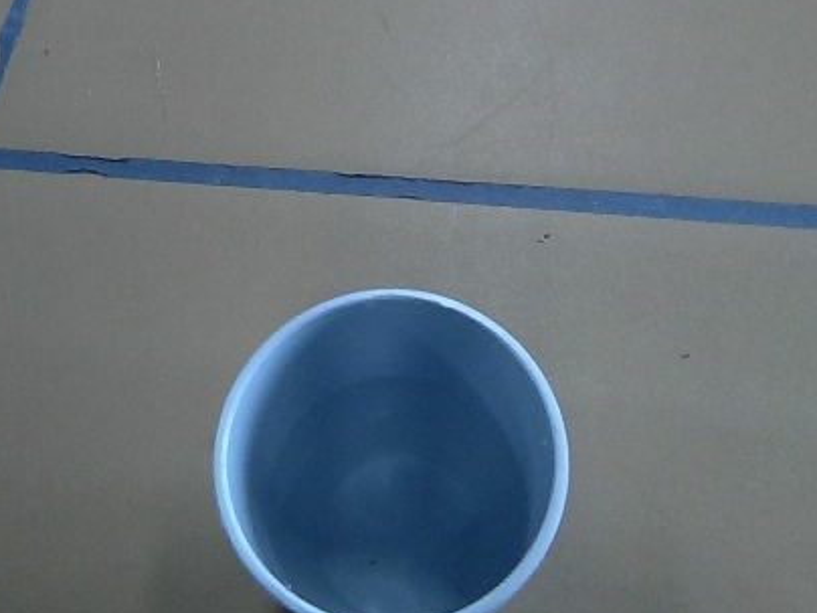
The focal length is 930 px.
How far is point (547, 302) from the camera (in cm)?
33.4
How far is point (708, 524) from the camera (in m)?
0.293
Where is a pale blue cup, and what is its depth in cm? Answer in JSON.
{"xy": [389, 464], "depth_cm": 29.2}
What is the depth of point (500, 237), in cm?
34.9
